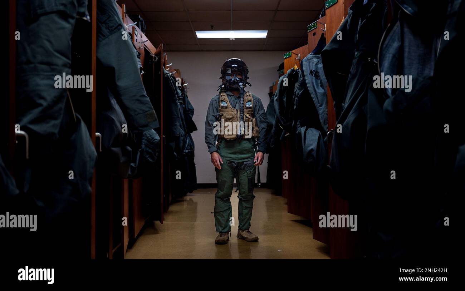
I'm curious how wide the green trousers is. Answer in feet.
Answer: 1.2 feet
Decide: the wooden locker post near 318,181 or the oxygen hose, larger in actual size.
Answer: The wooden locker post
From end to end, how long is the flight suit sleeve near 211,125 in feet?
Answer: 1.8 feet
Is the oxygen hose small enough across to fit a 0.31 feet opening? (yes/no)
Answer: Yes
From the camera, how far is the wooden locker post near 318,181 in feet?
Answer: 12.4 feet
